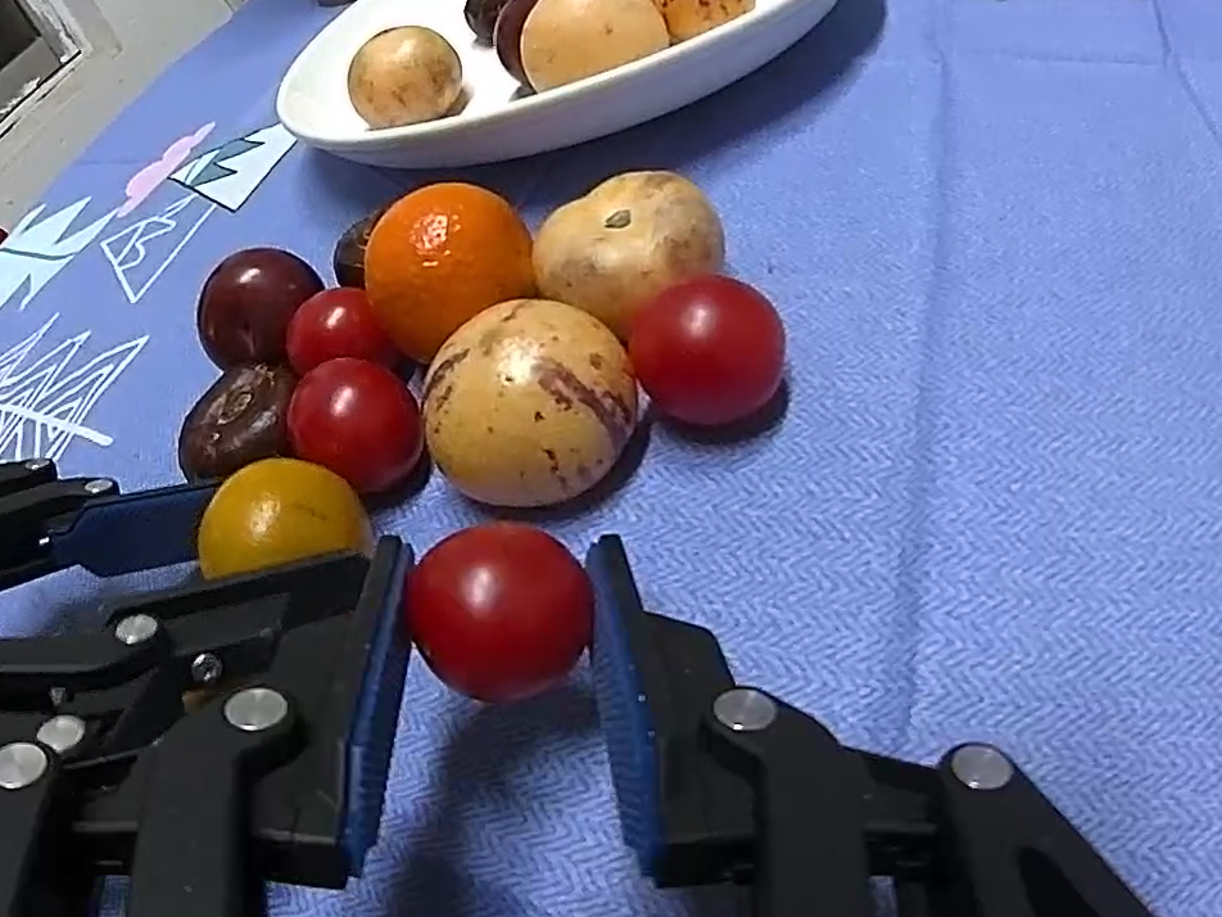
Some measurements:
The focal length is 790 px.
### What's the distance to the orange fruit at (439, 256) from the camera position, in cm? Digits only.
17.4

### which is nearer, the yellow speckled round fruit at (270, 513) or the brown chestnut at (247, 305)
yellow speckled round fruit

